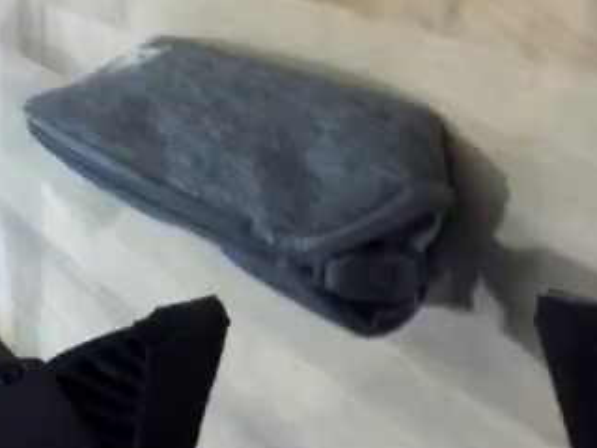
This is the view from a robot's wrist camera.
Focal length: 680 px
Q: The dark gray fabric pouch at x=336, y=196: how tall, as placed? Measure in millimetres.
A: about 91mm
